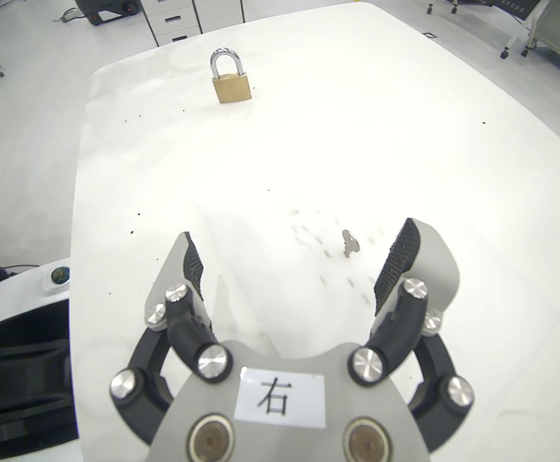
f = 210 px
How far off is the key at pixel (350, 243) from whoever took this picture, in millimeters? approximately 182 mm
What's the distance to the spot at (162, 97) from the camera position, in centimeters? approximately 31.5 cm
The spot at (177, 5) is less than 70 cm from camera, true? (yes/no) no
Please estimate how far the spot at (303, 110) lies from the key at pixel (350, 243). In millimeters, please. approximately 189 mm
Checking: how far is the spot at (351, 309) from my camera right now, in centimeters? approximately 15.8 cm
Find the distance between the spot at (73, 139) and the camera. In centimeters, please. approximately 153.4 cm
